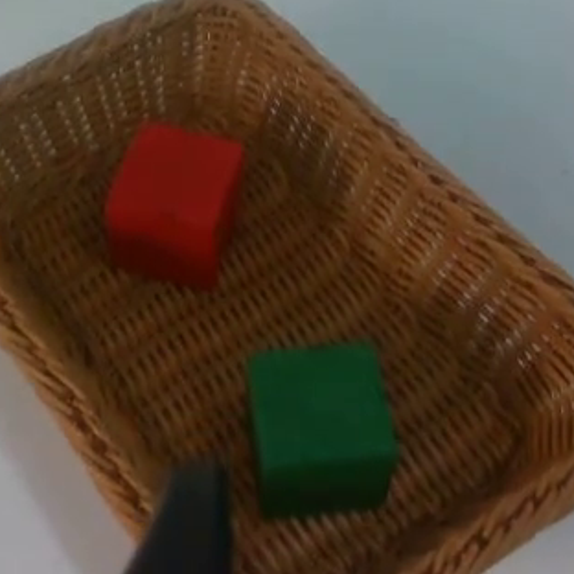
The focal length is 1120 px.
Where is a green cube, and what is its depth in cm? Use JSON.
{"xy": [326, 444], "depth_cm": 40.7}
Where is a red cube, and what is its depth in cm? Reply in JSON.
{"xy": [175, 186], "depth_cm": 47.8}
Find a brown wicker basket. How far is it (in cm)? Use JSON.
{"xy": [523, 394], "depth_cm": 45.9}
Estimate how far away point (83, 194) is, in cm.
54.2
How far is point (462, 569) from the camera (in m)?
0.378
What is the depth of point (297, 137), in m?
0.533
